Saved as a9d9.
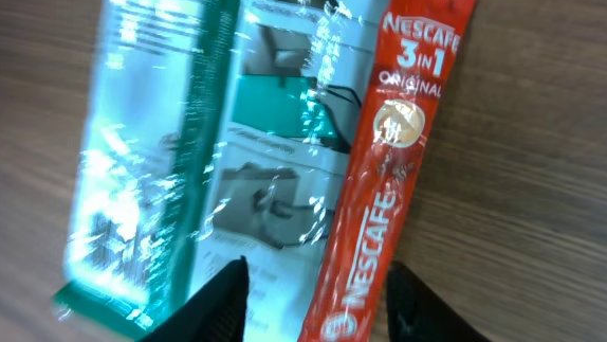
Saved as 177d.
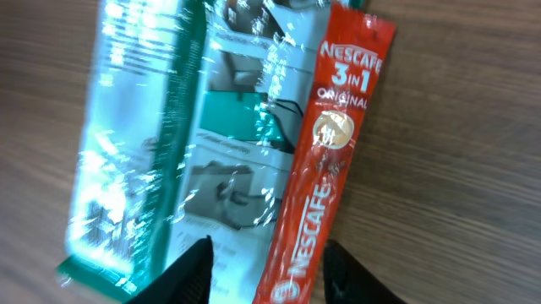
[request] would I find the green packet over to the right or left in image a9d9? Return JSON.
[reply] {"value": "left"}
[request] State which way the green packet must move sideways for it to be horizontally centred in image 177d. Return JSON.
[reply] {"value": "right"}
